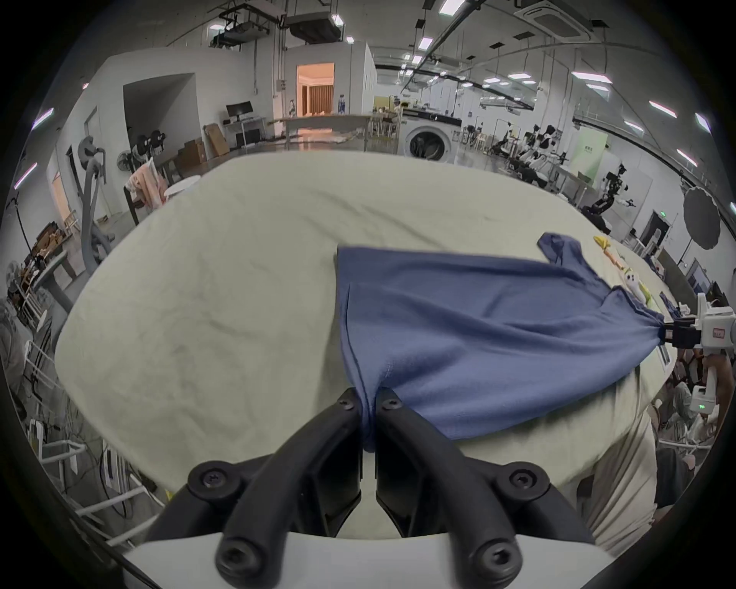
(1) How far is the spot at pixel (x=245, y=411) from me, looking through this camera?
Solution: 16.5 centimetres
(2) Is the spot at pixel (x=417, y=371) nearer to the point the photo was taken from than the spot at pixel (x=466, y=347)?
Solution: Yes
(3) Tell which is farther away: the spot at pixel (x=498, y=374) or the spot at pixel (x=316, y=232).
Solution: The spot at pixel (x=316, y=232)
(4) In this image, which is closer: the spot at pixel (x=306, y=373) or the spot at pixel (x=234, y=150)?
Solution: The spot at pixel (x=306, y=373)
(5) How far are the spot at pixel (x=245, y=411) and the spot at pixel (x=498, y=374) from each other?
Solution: 22.4 centimetres
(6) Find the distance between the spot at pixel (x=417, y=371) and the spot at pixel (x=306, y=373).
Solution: 11.6 centimetres
